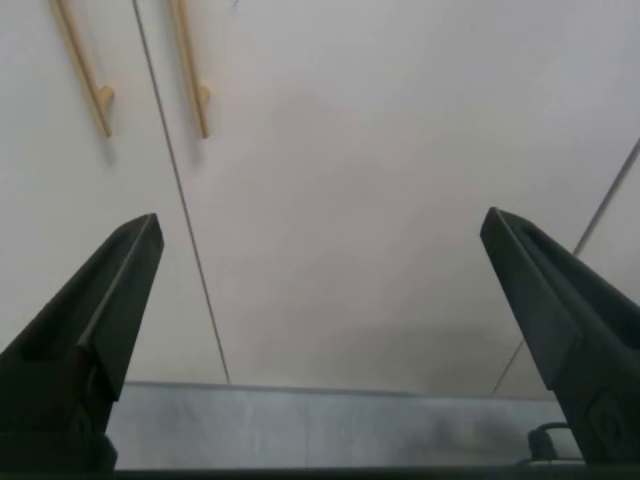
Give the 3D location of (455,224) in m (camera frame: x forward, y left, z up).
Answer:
(0.450, -0.135, 0.015)

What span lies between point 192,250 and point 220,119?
171 millimetres

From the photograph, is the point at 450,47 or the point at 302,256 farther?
the point at 302,256

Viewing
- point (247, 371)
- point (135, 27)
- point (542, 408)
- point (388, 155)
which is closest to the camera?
point (135, 27)

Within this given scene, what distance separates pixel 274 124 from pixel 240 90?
0.04 meters

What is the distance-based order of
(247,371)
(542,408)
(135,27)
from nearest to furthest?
(135,27)
(247,371)
(542,408)

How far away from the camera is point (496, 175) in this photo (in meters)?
0.41

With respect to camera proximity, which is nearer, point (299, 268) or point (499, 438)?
point (299, 268)

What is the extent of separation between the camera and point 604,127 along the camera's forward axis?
0.37 metres

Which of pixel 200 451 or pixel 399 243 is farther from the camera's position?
pixel 200 451

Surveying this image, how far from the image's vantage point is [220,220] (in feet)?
1.47

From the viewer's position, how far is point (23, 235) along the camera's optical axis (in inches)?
18.35

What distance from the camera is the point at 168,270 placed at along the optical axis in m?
0.50

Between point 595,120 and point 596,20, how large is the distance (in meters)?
0.08

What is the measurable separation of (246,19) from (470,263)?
33.7cm

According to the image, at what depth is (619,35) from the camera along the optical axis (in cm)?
32.2

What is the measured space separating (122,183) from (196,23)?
17.9 centimetres

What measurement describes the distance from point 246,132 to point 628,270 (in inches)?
17.15

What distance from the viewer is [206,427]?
0.78 metres

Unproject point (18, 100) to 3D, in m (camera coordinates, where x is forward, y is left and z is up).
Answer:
(0.352, 0.257, 0.119)

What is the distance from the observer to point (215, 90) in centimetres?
34.7

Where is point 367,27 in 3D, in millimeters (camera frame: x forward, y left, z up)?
(314, -33, 152)

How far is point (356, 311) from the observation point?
55.4cm
